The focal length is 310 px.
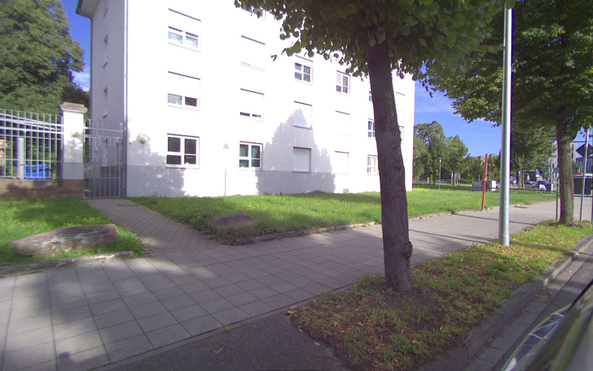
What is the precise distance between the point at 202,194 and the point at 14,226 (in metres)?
8.95

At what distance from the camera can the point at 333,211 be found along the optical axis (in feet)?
33.6

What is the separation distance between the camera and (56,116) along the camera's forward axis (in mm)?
11451

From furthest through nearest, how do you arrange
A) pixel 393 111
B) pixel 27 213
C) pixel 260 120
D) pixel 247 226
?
pixel 260 120
pixel 27 213
pixel 247 226
pixel 393 111

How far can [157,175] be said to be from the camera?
13.6 meters

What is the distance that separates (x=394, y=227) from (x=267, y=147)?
10.4 m

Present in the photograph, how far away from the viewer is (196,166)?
14859 millimetres

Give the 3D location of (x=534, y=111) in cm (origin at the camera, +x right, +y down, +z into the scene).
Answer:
(822, -229, 1040)

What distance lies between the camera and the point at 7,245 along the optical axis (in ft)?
14.8

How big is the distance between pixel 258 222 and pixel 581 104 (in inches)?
394

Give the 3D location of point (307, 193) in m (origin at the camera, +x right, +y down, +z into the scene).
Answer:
(0.91, 0.66, 18.21)

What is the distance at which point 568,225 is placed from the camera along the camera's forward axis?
9.54 metres

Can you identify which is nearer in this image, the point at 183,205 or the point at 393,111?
the point at 393,111

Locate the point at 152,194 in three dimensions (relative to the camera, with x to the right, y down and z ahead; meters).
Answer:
(-6.14, 0.54, 13.48)

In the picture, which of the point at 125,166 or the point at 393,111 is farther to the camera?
the point at 125,166

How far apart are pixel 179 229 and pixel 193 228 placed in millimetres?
316

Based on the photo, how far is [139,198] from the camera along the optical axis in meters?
12.0

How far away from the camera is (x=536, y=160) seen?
4043cm

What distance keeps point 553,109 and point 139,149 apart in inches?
619

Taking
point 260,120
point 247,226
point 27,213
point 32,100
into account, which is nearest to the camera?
point 247,226

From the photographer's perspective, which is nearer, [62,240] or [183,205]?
[62,240]

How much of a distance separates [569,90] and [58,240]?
46.8 ft

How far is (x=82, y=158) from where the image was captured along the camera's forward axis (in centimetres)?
1178
